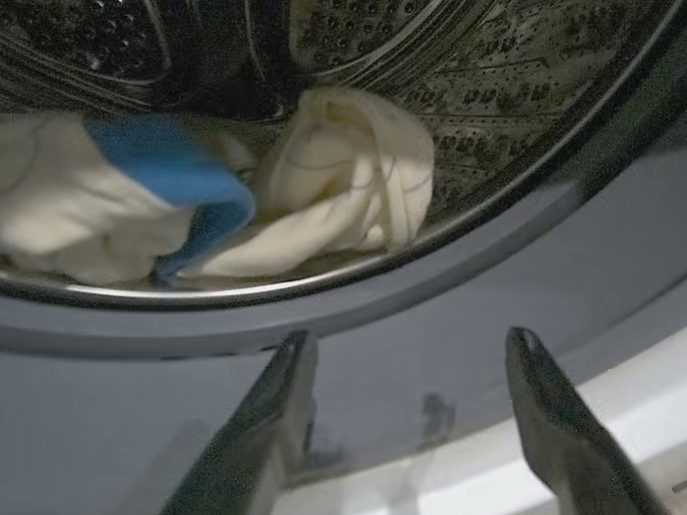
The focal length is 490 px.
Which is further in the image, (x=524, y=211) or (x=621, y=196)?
(x=524, y=211)

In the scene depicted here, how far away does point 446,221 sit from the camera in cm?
19.9

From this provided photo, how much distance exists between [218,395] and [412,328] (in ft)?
0.25

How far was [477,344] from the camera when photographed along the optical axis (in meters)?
0.17

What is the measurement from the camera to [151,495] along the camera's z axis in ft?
0.55

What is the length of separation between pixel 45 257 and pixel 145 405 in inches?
2.37

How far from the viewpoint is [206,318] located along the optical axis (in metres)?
0.20

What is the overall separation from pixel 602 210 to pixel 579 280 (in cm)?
2.6

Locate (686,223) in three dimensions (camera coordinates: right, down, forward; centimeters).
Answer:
(10.0, -1.0, 13.0)

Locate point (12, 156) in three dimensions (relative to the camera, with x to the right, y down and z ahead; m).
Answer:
(-0.098, -0.030, 0.157)

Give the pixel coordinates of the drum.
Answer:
(396, 12)

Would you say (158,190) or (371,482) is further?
(371,482)

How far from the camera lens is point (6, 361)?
0.558 feet

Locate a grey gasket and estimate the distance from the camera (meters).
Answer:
(78, 400), 0.173 meters

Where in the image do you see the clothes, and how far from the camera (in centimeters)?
(26,197), 16.1 centimeters

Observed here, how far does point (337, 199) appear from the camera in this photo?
184mm

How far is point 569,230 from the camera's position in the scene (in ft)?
0.55

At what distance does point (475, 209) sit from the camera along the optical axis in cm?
19.5

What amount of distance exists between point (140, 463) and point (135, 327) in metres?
0.05
